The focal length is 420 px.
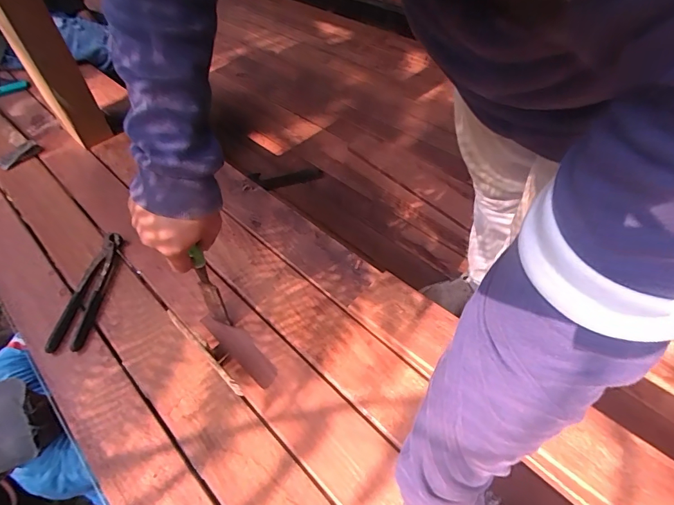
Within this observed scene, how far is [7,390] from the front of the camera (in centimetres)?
73.3

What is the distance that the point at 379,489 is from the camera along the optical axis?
46.6cm

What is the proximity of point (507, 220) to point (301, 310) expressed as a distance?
462mm

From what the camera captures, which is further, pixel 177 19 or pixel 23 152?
pixel 23 152

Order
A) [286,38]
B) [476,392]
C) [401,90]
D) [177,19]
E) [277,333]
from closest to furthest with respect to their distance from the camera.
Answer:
[476,392]
[177,19]
[277,333]
[401,90]
[286,38]

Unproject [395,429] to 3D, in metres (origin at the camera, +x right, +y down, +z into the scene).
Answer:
(0.070, 0.213, 0.502)

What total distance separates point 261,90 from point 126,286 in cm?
128.6

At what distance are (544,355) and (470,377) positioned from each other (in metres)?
0.07

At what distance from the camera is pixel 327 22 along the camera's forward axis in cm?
209.7

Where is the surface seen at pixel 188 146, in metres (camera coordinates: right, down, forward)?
(-0.139, -0.099, 0.389)

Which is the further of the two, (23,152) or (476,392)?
(23,152)

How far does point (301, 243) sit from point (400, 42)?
5.162 ft

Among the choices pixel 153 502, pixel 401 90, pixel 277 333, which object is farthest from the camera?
pixel 401 90

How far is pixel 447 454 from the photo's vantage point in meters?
0.34

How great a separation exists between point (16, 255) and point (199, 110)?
0.56 metres

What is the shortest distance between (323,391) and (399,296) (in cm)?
17.0

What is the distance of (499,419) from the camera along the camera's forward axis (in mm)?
287

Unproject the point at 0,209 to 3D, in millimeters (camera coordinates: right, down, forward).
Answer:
(-639, -82, 792)

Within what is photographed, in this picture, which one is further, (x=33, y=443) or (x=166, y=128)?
(x=33, y=443)

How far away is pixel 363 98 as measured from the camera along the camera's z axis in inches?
65.77

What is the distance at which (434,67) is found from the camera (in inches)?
70.06

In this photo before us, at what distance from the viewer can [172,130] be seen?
384 millimetres

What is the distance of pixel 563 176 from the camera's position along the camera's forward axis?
22.1 centimetres
